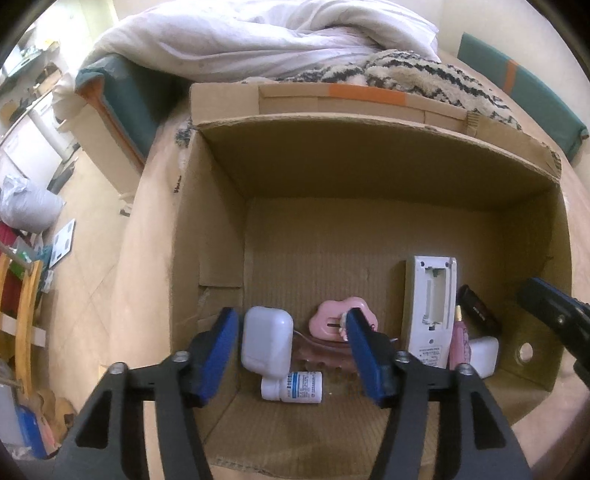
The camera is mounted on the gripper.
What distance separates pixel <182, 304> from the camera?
95 millimeters.

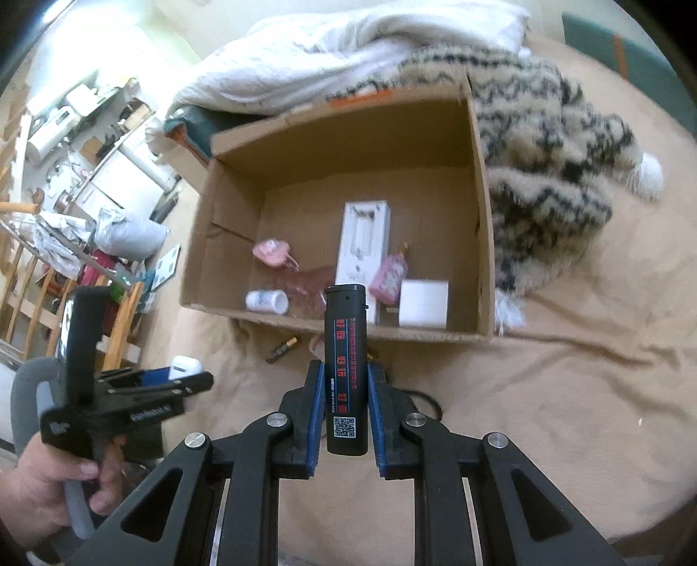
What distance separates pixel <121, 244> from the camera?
1332 millimeters.

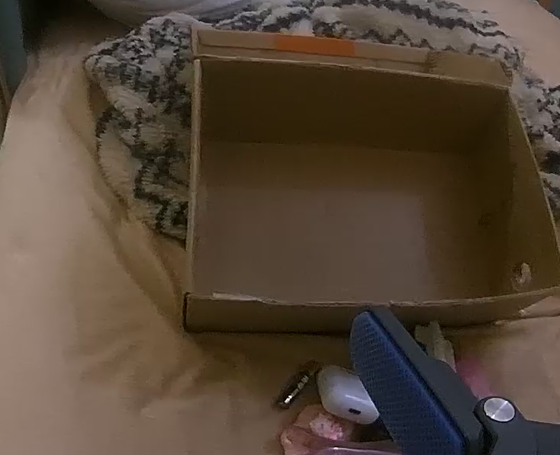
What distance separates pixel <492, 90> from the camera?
374 millimeters.

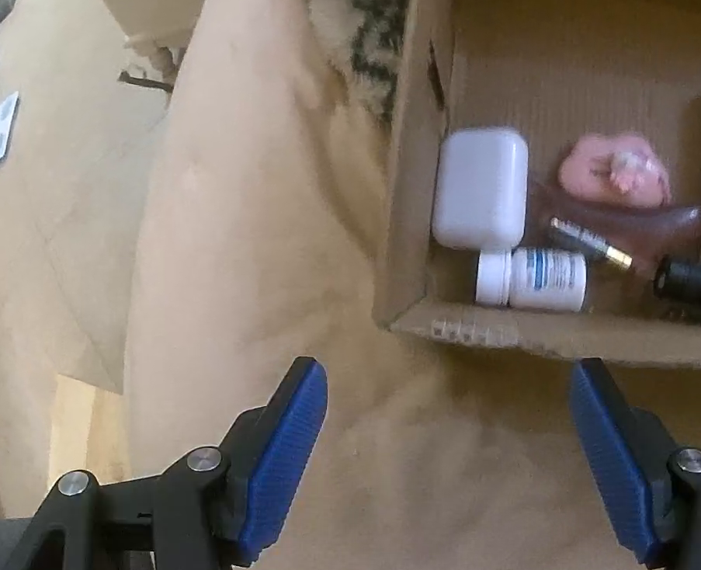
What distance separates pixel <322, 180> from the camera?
247 millimeters.

